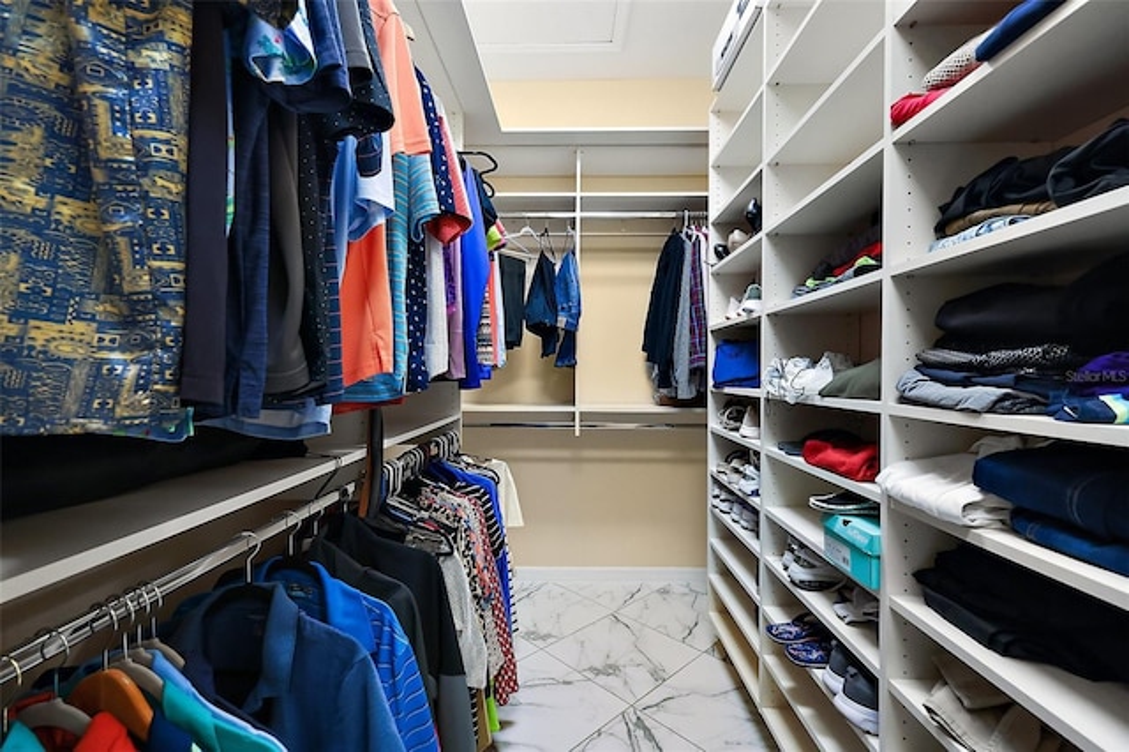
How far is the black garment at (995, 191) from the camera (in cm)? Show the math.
Endpoints: (935, 233), (1073, 147)
Physical span ≈ 27.5 cm
Apparent span = √((1073 - 935)² + (233 - 147)²) = 163 px
Focal length ≈ 540 px
Depth = focal length · physical span / apparent span = 540 · 27.5 / 163 = 91.1 cm
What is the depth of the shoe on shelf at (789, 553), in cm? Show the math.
Endpoints: (795, 538), (785, 571)
Physical span ≈ 10.2 cm
Apparent span = √((795 - 785)² + (571 - 538)²) = 34 px
Depth = focal length · physical span / apparent span = 540 · 10.2 / 34 = 162.0 cm
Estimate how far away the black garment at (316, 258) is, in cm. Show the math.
Endpoints: (316, 117), (321, 400)
Physical span ≈ 37.5 cm
Apparent span = √((321 - 316)² + (400 - 117)²) = 283 px
Depth = focal length · physical span / apparent span = 540 · 37.5 / 283 = 71.6 cm
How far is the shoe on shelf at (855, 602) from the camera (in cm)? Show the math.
Endpoints: (832, 604), (878, 604)
Physical span ≈ 11.2 cm
Apparent span = 878 - 832 = 46 px
Depth = focal length · physical span / apparent span = 540 · 11.2 / 46 = 131.5 cm
